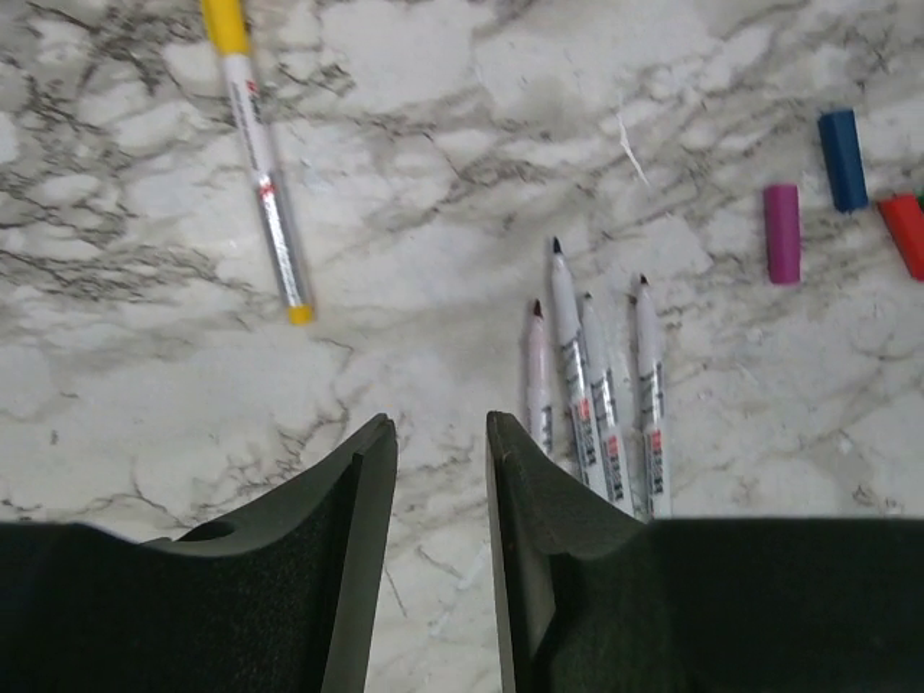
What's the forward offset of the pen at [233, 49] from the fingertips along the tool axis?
approximately 131 millimetres

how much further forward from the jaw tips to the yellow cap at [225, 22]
approximately 136 millimetres

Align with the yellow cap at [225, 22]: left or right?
left

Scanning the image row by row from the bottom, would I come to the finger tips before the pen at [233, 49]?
yes

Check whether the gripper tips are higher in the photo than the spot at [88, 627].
yes

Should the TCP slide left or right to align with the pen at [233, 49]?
left

